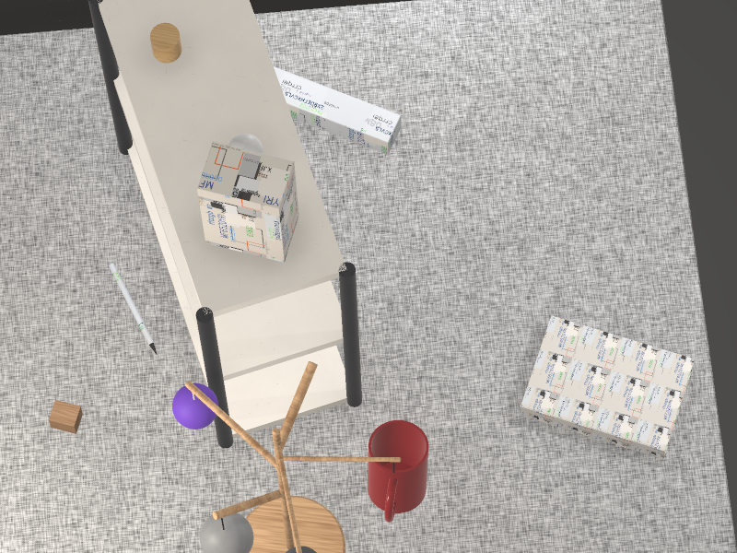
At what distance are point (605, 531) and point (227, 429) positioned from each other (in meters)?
0.505

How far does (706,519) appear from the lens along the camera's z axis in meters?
4.163

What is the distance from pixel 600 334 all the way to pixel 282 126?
1.909 feet

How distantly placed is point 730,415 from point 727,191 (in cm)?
37.3

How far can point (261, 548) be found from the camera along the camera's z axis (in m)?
4.143

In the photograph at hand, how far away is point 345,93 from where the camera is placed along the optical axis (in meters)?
4.407

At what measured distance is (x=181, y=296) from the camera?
427.8 cm

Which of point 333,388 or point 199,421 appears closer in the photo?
point 199,421

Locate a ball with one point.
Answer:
(228, 537)

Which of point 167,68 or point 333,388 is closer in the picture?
point 167,68

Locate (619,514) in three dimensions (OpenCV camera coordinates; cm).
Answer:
(32.4, 30.7, 416.8)

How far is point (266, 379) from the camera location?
4231mm

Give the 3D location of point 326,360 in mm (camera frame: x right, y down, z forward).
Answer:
(-55, 111, 4239)

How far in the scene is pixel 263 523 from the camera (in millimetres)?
4156

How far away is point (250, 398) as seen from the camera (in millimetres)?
4221

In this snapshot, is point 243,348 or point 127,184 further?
point 127,184

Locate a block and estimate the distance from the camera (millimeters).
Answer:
[65,417], 4201 millimeters

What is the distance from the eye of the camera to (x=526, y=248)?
4.314 metres

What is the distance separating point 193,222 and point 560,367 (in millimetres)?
609
